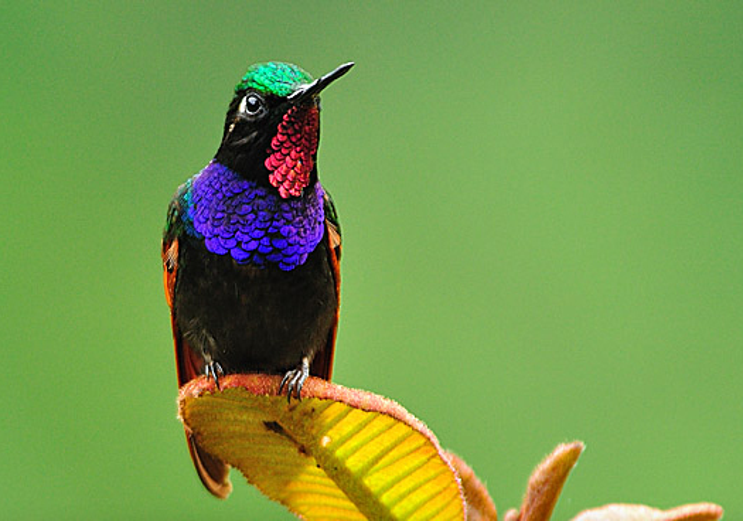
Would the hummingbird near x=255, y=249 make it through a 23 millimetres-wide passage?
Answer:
No
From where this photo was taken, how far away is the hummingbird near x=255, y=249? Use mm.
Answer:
Approximately 280 millimetres
